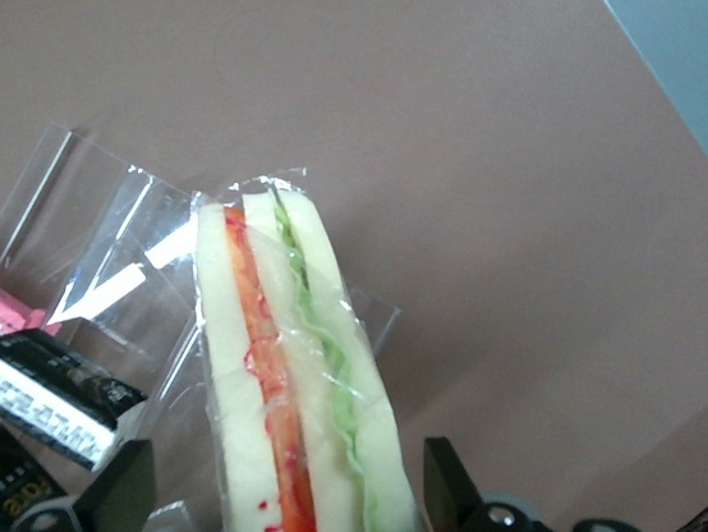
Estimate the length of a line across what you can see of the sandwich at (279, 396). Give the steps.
Actual size ≈ 5.1 cm
Endpoints: (211, 411), (379, 376)
Apparent size = sqrt((379 - 211)^2 + (411 - 376)^2) = 172 px
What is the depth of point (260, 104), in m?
0.363
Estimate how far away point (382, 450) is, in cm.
13.4
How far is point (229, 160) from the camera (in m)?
0.362
